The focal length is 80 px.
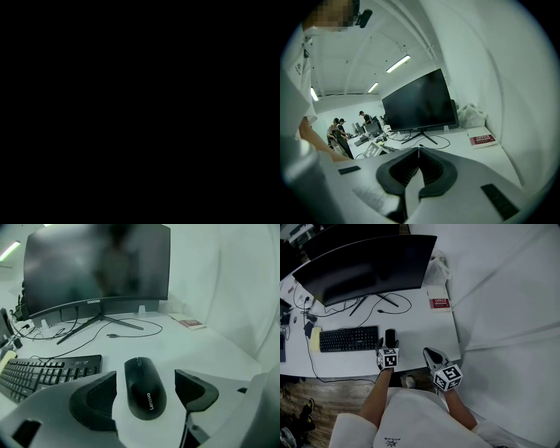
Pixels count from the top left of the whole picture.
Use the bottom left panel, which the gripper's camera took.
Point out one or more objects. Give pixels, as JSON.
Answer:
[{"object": "black mouse", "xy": [145, 387]}, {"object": "black keyboard", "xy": [45, 374]}]

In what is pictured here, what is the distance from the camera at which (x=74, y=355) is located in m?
0.18

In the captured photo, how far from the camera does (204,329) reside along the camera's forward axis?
1.042 feet

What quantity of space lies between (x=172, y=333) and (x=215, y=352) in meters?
0.17

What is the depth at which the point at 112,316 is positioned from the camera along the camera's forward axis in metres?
0.39

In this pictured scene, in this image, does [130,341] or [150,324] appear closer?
[130,341]

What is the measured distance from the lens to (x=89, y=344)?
216mm

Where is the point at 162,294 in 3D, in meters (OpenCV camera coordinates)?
(0.093, -0.179, 0.306)

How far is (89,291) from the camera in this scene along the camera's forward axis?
0.21m

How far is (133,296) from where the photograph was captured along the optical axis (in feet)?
0.90

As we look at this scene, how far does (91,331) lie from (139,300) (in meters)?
0.22

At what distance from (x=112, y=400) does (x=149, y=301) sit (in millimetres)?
430

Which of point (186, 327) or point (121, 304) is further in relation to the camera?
point (121, 304)

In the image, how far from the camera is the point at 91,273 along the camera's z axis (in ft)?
0.62

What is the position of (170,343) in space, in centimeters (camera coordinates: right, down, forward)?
(9.7, 2.3, 23.7)

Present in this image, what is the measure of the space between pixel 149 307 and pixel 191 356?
338 millimetres

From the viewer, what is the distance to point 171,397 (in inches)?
4.42

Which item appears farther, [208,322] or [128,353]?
[208,322]
